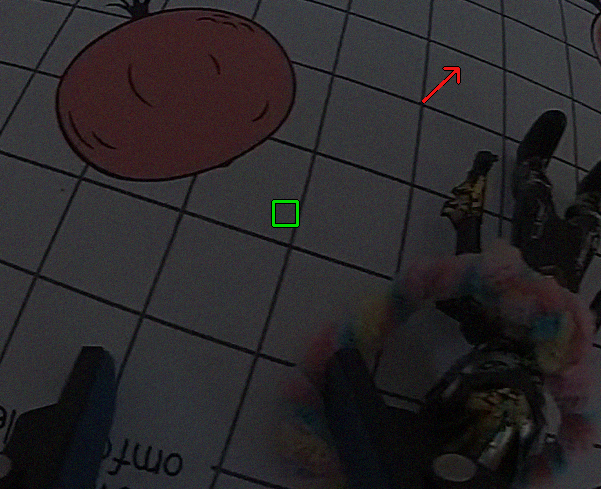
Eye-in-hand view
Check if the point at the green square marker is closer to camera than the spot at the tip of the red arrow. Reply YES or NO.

YES

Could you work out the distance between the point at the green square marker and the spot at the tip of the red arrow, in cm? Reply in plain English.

The distance of the point at the green square marker from the spot at the tip of the red arrow is about 8.3cm.

